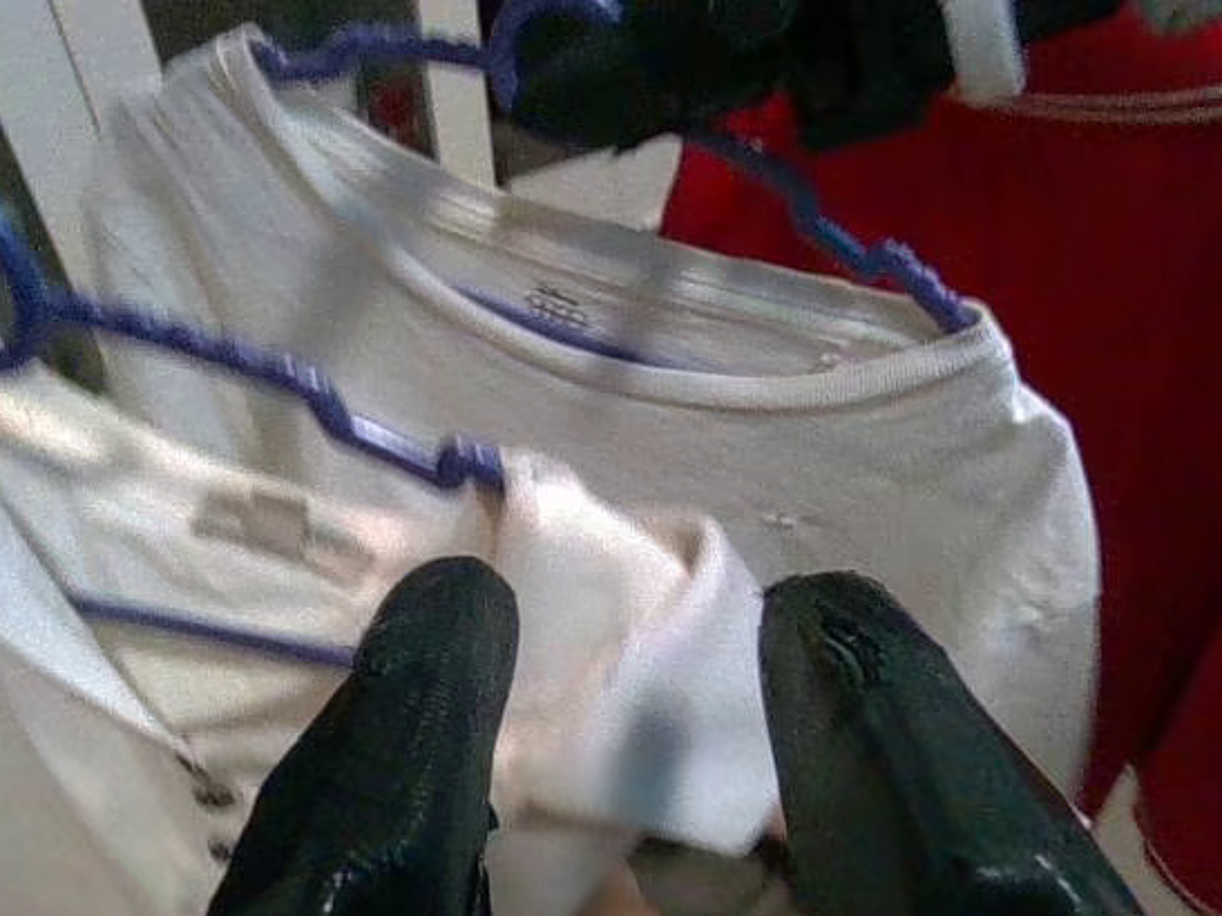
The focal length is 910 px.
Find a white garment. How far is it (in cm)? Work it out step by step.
Location: (847, 436)
Opposite edges: (143, 94), (1098, 586)
Apparent size = √((1098 - 143)² + (586 - 94)²) = 1074 px
Real size ≈ 33.6 cm
Depth = focal length · real size / apparent size = 910 · 33.6 / 1074 = 28.5 cm
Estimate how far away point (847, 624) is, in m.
0.080
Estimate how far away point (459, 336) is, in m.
0.292
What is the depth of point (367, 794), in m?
0.065
